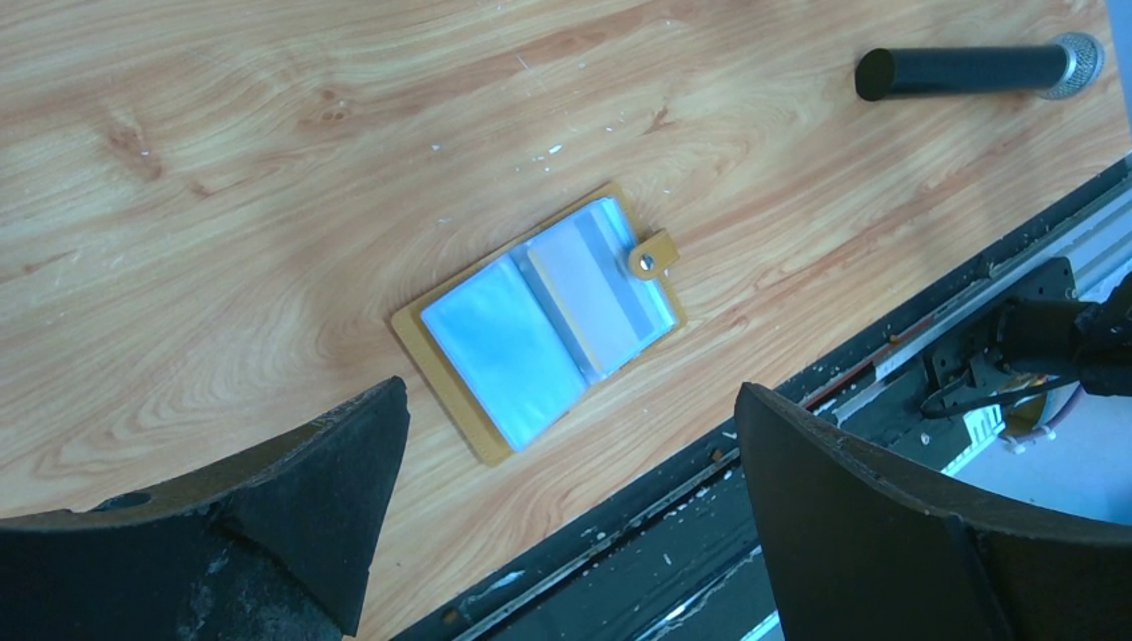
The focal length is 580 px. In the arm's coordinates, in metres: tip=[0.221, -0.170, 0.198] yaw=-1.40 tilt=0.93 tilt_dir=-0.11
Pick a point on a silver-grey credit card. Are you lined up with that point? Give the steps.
Silver-grey credit card: at (601, 287)
Going straight down, the gripper lands at: (457, 352)
Offset right in the picture ≈ 0.087 m
Offset up in the picture ≈ 0.038 m
Picture right, in the arm's axes = (cos(yaw), sin(yaw)) = (cos(-1.40), sin(-1.40)) = (0.170, -0.985)
Picture up, in the arm's axes = (-sin(yaw), cos(yaw)) = (0.985, 0.170)
Move = offset right × picture right + offset up × picture up = 0.087 × (0.170, -0.985) + 0.038 × (0.985, 0.170) = (0.052, -0.079) m
Goal = tip + move = (0.221, -0.170) + (0.052, -0.079) = (0.273, -0.249) m
Length of the move = √(0.052² + (-0.079)²) = 0.095 m
Lined up (within 0.02 m)? 0.095 ≥ 0.02, so no
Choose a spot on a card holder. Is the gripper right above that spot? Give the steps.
Card holder: at (534, 321)
Going straight down, the gripper lands at: (457, 352)
Offset right in the picture ≈ 0.045 m
Offset up in the picture ≈ 0.018 m
Picture right, in the arm's axes = (cos(yaw), sin(yaw)) = (cos(-1.40), sin(-1.40)) = (0.170, -0.985)
Picture up, in the arm's axes = (-sin(yaw), cos(yaw)) = (0.985, 0.170)
Move = offset right × picture right + offset up × picture up = 0.045 × (0.170, -0.985) + 0.018 × (0.985, 0.170) = (0.025, -0.041) m
Goal = tip + move = (0.221, -0.170) + (0.025, -0.041) = (0.246, -0.211) m
Length of the move = √(0.025² + (-0.041)²) = 0.048 m
Lined up (within 0.02 m)? 0.048 ≥ 0.02, so no
